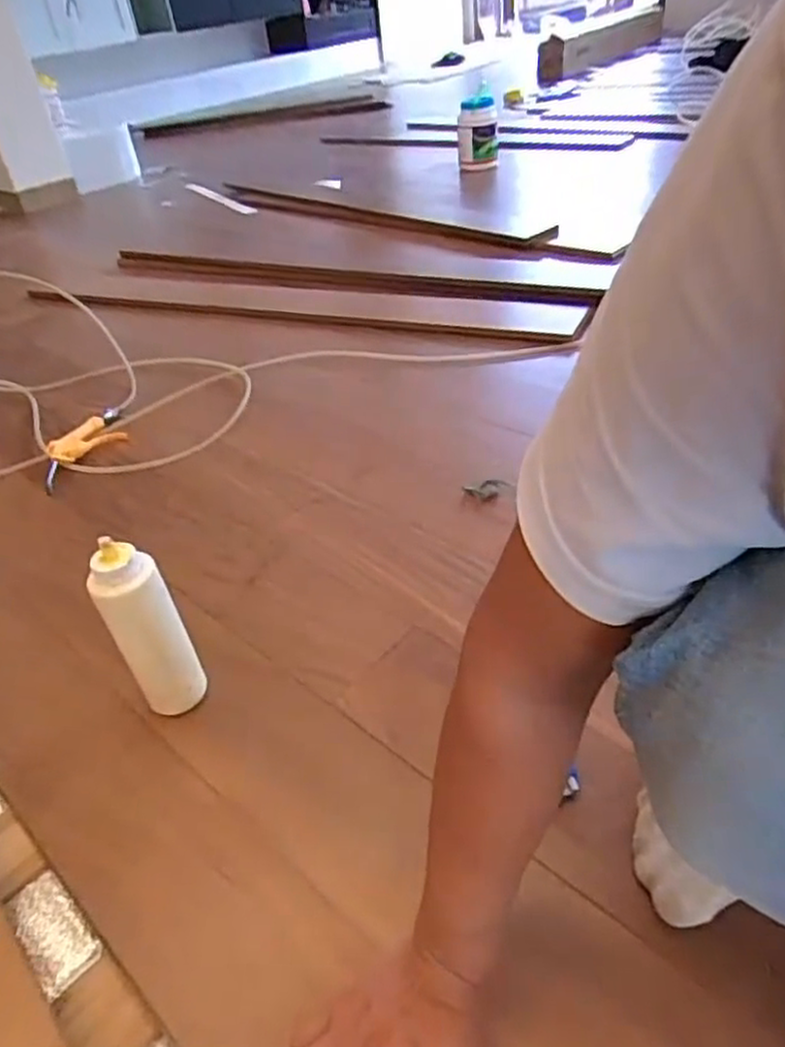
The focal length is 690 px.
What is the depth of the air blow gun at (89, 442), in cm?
114.3
